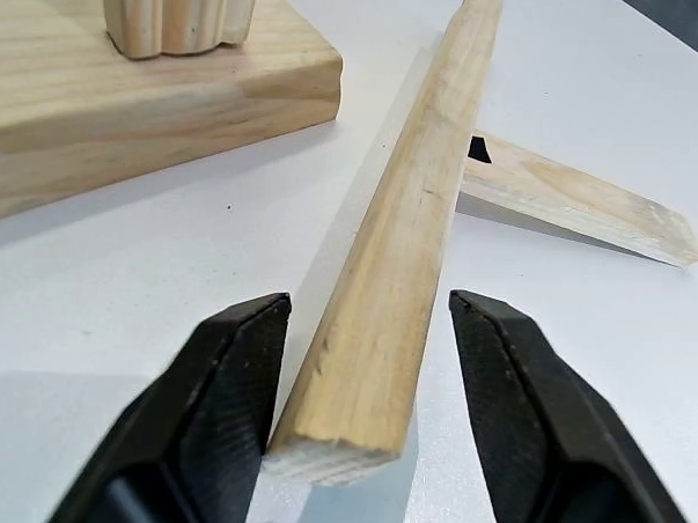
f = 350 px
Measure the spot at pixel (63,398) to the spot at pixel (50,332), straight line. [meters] 0.020 m
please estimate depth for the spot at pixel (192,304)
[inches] Somewhere near 4.5 in.
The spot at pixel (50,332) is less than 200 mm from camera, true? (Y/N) Y
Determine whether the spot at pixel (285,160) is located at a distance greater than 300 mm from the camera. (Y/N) N
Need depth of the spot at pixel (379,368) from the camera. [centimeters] Around 7.9 cm.
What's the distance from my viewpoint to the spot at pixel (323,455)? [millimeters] Estimated at 74 mm.
